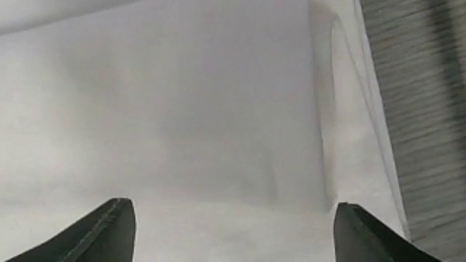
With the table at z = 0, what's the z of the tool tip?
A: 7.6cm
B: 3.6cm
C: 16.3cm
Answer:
B
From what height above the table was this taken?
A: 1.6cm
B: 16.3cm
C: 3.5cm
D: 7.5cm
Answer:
B
